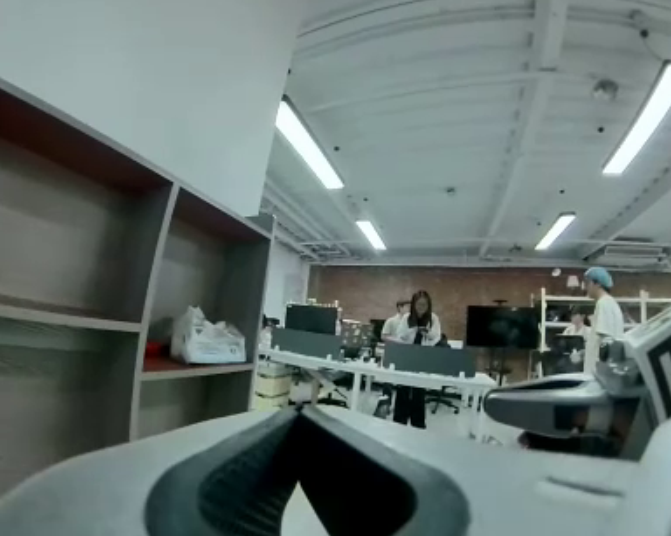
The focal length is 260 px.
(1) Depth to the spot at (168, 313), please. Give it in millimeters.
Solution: 441 millimetres.
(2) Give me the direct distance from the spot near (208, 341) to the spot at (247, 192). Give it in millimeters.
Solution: 414 millimetres.
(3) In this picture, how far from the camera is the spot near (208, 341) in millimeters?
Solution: 417 millimetres.
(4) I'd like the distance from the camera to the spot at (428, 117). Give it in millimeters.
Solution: 2094 millimetres.
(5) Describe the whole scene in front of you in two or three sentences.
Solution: A large open office or workshop has a white ceiling with long bright lights and a brown brick-like wall at the back. Grey shelves stand on the left, one of them holding a white plastic bag, while several people are among the desks and screens in the background. Dark gripper fingers are in the foreground, and part of another machine is on the right.
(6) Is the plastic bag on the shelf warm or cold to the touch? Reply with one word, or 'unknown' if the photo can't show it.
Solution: Unknown
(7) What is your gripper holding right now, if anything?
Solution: Nothing that can be seen
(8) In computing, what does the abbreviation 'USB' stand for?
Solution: Universal Serial Bus
